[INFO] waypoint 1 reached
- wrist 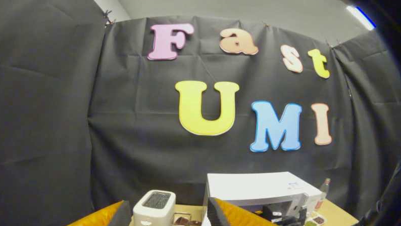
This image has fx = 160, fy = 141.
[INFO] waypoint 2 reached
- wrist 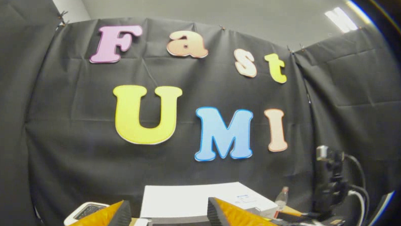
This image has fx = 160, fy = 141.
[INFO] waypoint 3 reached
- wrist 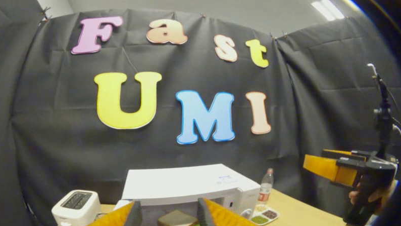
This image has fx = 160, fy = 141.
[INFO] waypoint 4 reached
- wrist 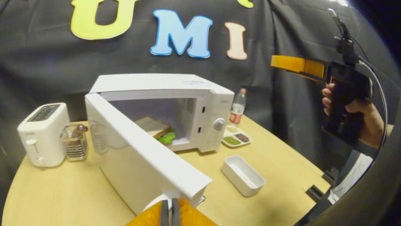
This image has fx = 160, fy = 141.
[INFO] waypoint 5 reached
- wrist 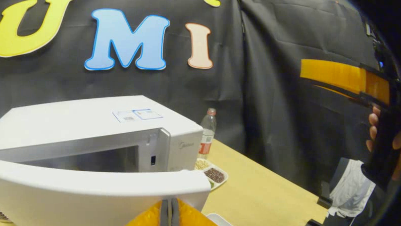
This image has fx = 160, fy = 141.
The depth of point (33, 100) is 12.6 inches.
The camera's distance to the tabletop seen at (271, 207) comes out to 16.1 inches.
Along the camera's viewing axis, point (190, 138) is 10.9 inches out.
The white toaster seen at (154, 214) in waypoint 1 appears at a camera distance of 16.9 inches.
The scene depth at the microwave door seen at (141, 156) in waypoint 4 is 6.6 inches.
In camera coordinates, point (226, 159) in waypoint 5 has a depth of 25.8 inches.
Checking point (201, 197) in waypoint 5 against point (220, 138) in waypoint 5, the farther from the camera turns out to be point (220, 138) in waypoint 5.
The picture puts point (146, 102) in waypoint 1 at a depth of 32.8 inches.
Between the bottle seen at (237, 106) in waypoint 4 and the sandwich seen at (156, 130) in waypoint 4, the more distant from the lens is the bottle.
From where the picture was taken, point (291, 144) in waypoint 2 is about 39.0 inches away.
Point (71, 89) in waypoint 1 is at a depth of 23.2 inches.
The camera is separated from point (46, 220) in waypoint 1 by 11.4 inches.
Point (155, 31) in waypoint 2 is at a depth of 35.5 inches.
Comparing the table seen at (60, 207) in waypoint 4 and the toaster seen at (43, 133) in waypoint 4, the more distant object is the toaster.
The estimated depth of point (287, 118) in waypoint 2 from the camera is 41.0 inches.
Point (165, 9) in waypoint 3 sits 37.7 inches from the camera.
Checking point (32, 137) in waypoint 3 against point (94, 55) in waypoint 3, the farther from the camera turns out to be point (94, 55) in waypoint 3.
